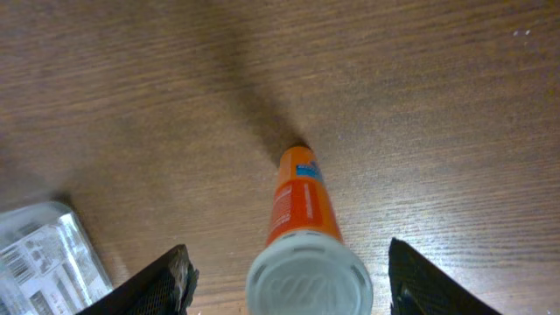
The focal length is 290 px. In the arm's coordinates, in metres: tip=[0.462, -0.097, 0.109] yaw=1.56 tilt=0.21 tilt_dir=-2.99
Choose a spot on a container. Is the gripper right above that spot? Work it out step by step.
Container: pixel (308, 278)
Where the gripper would land: (276, 260)
Offset right in the picture ≈ 0.009 m
Offset up in the picture ≈ 0.008 m (as if seen from straight overhead; perspective puts the point's pixel below the landing spot)
Picture right, in the arm's axes = (cos(yaw), sin(yaw)) = (cos(1.56), sin(1.56)) = (0.011, 1.000)
Picture up, in the arm's axes = (-sin(yaw), cos(yaw)) = (-1.000, 0.011)
Move = offset right × picture right + offset up × picture up = 0.009 × (0.011, 1.000) + 0.008 × (-1.000, 0.011) = (-0.008, 0.009) m
New position = tip + move = (0.462, -0.097) + (-0.008, 0.009) = (0.454, -0.088) m
Distance to move = √((-0.008)² + 0.009²) = 0.012 m
Lined up (within 0.02 m)? 0.012 < 0.02, so yes
